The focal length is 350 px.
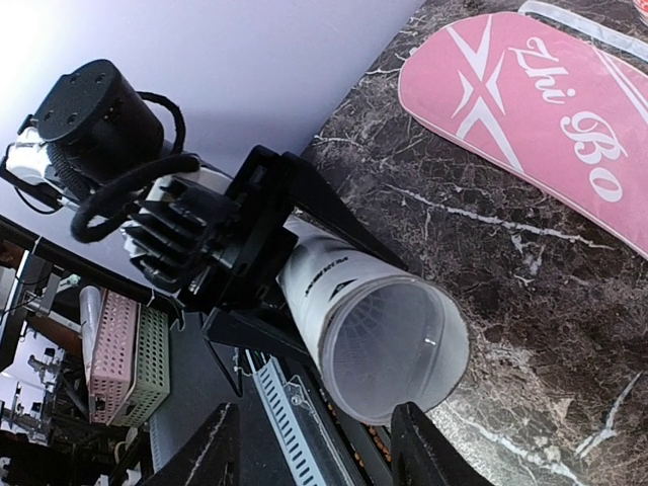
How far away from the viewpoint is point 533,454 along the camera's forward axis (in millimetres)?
183

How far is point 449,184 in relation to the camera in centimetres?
35.4

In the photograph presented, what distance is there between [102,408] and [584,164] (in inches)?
34.01

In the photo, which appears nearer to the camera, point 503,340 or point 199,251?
point 199,251

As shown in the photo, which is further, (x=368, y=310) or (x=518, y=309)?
(x=518, y=309)

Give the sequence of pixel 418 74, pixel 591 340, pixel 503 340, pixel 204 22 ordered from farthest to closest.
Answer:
pixel 204 22 → pixel 418 74 → pixel 503 340 → pixel 591 340

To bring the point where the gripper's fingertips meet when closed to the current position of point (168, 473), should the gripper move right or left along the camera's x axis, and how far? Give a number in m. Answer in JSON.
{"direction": "left", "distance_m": 0.031}

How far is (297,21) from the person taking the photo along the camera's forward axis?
56.7cm

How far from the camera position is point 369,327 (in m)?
0.14

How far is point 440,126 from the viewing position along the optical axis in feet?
1.25

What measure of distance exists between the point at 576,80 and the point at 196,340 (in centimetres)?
71.2

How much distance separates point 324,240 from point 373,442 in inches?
8.27

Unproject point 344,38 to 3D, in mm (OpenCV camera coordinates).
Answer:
(60, -411, 612)

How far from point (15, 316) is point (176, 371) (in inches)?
18.18

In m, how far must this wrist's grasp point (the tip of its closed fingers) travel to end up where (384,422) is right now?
0.05

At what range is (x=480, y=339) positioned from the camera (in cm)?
25.9

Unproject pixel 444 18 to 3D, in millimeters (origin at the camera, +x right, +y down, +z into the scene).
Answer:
(230, -397, 494)

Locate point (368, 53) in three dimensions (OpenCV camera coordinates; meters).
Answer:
(0.111, -0.395, 0.640)

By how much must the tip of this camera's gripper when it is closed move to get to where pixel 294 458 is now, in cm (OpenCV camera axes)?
(-2.3, 18.4, 24.0)

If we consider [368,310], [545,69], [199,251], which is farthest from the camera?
[545,69]

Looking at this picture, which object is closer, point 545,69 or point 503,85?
point 545,69

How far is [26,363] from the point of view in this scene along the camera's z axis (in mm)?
2453

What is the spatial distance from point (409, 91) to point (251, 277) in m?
0.39

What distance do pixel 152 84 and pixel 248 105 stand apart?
0.609ft

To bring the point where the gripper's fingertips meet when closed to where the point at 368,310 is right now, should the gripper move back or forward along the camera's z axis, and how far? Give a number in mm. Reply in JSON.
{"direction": "forward", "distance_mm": 40}

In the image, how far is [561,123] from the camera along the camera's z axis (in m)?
0.27

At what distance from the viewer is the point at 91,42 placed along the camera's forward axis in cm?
44.5
